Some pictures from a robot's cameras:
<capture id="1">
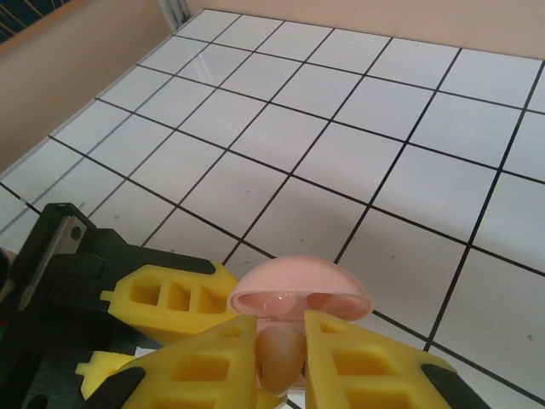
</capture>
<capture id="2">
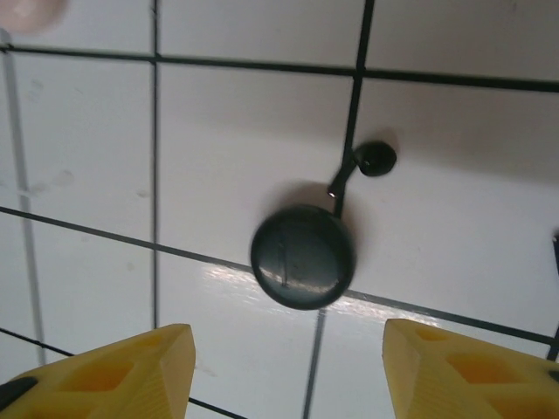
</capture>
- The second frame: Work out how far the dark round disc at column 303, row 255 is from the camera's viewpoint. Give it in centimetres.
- 15.1 cm
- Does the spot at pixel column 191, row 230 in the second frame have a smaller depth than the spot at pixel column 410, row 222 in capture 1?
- yes
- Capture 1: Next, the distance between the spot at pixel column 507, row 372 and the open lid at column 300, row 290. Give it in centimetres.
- 24.4 cm
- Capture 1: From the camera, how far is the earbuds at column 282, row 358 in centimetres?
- 8.5 cm
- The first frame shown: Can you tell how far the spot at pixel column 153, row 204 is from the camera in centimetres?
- 41.6 cm
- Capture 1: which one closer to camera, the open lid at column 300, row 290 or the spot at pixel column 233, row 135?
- the open lid at column 300, row 290
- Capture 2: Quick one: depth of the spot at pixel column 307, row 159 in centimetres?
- 15.8 cm
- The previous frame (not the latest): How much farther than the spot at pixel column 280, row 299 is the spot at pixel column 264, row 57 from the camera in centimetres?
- 44.0 cm
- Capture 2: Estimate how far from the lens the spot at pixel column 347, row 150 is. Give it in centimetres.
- 15.2 cm
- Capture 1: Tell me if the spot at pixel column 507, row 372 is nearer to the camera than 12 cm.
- no
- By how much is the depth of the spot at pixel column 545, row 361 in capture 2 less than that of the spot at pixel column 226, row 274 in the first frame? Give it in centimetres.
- 6.1 cm
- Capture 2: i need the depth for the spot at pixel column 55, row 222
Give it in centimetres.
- 21.7 cm
